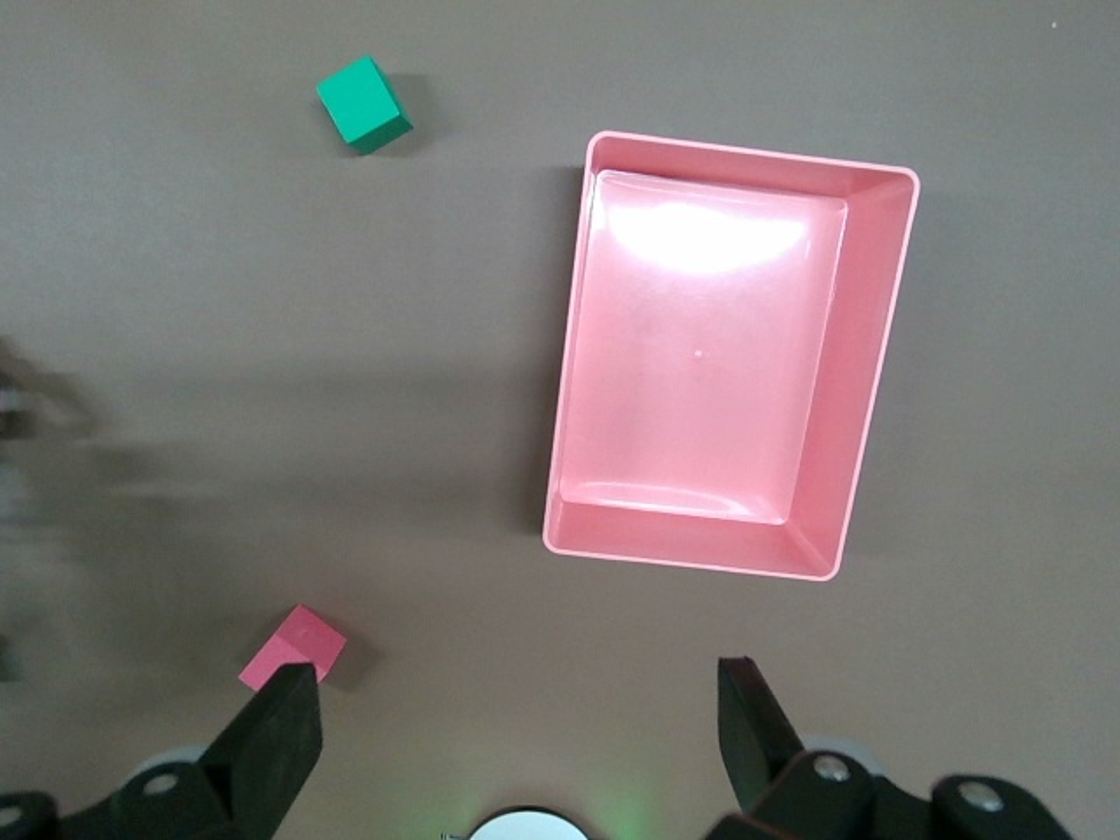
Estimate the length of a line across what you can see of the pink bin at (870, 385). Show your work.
Real span ≈ 33.2 cm
Opposite edges: (705, 568), (755, 151)
Span in the image = √((755 − 705)² + (568 − 151)²) = 420 px
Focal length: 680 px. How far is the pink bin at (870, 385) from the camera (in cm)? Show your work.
Depth = focal length × real span / span in the image = 680 × 33.2 / 420 = 53.8 cm
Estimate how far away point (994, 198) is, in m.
0.580
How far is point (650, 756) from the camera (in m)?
0.715
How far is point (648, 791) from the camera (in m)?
0.724
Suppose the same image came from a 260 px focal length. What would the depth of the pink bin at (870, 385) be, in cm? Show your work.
Depth = focal length × real span / span in the image = 260 × 33.2 / 420 = 20.6 cm
